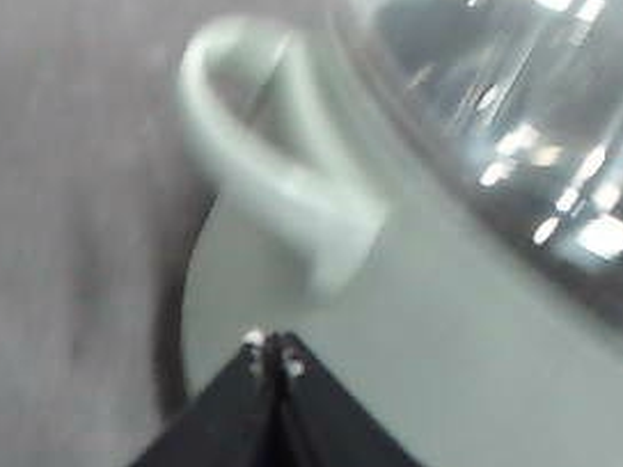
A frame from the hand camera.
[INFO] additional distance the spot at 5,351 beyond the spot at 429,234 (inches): 3.8
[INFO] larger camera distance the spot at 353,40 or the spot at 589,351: spot at 353,40
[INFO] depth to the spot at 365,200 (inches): 9.0
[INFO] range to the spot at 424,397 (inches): 9.0
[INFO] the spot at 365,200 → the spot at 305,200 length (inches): 0.5
